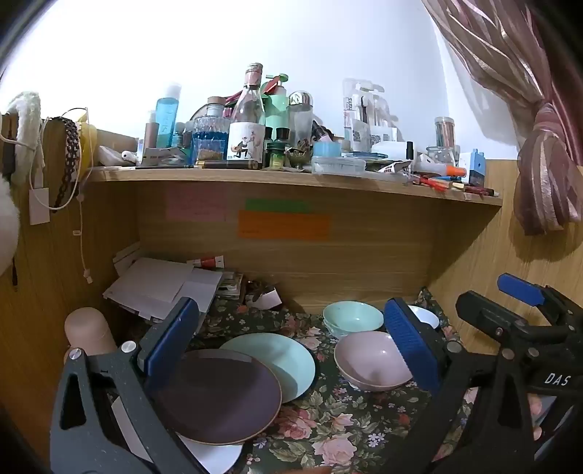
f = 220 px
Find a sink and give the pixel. I can't see the sink here.
Please tell me the depth of the white bowl @ column 425, row 315 as seen from the camera. (Unit: mm) Roughly 469 mm.
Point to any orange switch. No orange switch in view, so I can't say.
Find a mint bowl. Give the pixel, then the depth in mm. column 352, row 317, 528 mm
Give me the depth of the mint green plate. (Unit: mm) Around 379 mm.
Need to know the nearer one: the wooden shelf @ column 292, row 179 or the point at column 392, row 286. The wooden shelf @ column 292, row 179.
how far is the point at column 177, row 272 from the point at column 456, row 221 in real life
(Unit: mm) Estimated: 650 mm.
